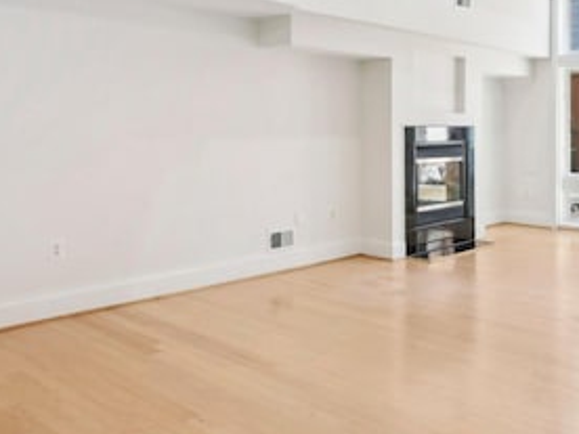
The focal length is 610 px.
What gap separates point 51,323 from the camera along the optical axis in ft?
14.6

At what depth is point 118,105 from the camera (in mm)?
4637

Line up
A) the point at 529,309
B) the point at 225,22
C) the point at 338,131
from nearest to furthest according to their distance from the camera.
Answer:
the point at 529,309
the point at 225,22
the point at 338,131

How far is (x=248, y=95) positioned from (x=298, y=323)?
2106 mm

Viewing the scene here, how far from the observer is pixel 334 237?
6.05m

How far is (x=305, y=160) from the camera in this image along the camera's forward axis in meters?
5.74

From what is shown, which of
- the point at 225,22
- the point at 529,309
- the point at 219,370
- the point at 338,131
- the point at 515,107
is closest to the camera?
the point at 219,370

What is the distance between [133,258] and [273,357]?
1738 millimetres

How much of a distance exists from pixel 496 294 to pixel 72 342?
287cm

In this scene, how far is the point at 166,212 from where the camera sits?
4990mm

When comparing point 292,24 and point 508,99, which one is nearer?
point 292,24

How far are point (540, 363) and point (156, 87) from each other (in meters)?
3.31

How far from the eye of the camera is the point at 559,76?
703 cm

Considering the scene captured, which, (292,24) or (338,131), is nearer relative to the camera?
(292,24)

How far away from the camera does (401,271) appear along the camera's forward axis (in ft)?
17.8

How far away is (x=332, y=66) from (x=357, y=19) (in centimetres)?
90

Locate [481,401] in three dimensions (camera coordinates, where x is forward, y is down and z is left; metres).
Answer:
(2.84, 0.84, -0.89)

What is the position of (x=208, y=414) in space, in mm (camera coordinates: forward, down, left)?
(2951, 845, 323)

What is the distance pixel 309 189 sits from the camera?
5.81m

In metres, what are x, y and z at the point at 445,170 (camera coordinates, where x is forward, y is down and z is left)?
(6.20, -0.48, -1.64)

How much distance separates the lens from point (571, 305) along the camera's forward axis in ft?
13.8

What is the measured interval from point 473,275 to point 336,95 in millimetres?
2135
